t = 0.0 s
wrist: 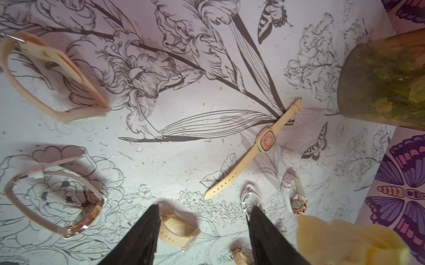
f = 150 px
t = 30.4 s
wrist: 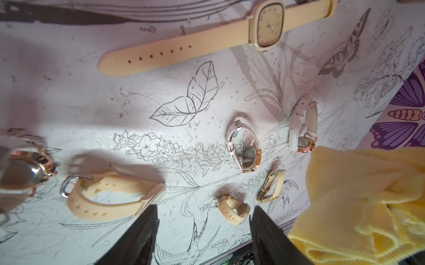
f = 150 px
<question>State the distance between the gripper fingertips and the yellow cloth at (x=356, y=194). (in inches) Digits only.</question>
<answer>4.5</answer>
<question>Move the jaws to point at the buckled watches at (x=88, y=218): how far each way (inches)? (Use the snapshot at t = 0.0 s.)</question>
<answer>left by 4.3 and down by 1.7</answer>
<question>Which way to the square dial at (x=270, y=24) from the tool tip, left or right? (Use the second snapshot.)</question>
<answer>right</answer>
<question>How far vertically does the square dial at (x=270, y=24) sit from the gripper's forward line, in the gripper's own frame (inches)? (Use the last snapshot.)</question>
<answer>up by 4.2</answer>
